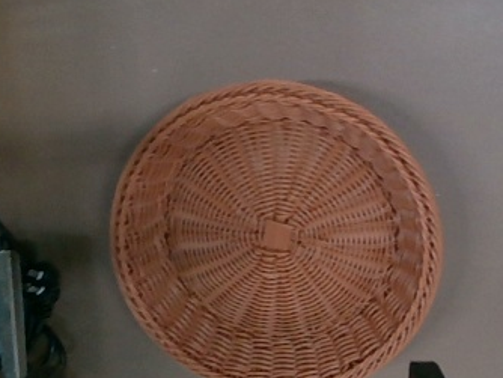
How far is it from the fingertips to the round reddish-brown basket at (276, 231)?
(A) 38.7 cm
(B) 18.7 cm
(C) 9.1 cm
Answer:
(A)
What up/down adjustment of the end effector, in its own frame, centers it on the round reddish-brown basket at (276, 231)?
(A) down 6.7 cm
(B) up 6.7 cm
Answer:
(A)
